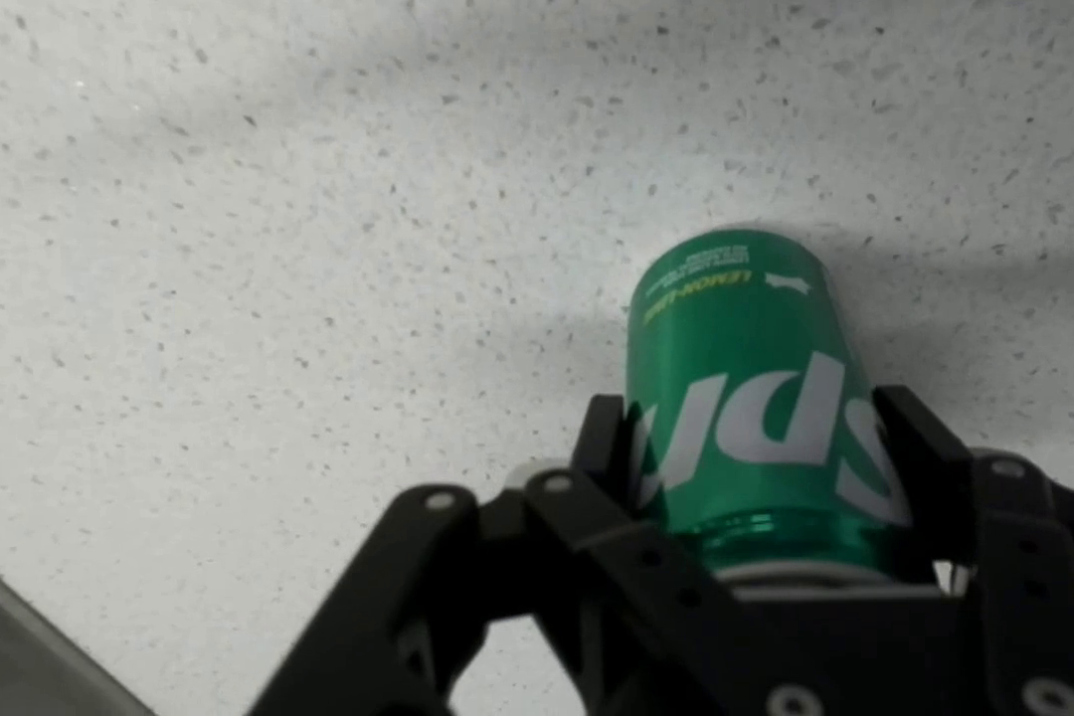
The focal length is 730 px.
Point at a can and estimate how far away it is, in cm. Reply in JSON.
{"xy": [763, 468], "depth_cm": 12.5}
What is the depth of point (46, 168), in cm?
19.1
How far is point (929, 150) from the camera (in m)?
0.17
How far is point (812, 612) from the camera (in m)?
0.09
